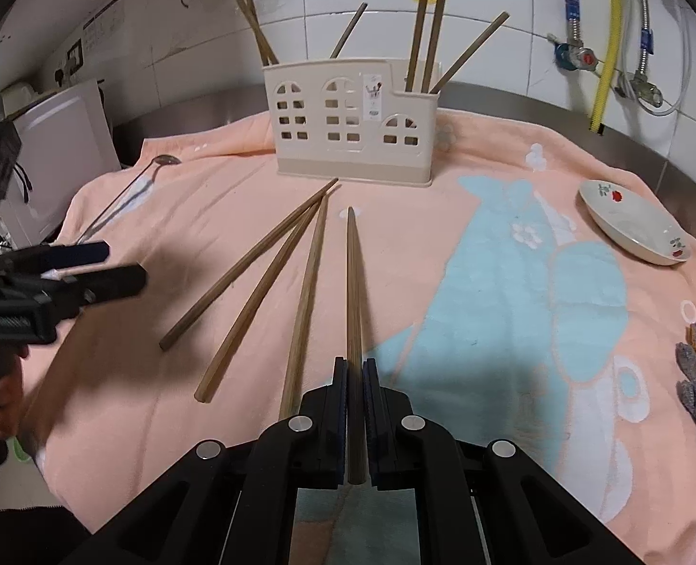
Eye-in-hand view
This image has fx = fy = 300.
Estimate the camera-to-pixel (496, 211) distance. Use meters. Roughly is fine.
0.28

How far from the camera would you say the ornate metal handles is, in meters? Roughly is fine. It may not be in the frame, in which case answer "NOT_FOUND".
NOT_FOUND

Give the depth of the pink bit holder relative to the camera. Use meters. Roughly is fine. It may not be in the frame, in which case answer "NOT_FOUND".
NOT_FOUND

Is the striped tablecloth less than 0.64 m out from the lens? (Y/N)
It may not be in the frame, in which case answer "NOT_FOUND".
NOT_FOUND

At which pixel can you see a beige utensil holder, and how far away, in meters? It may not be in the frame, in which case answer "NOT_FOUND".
(352, 125), 0.28 m

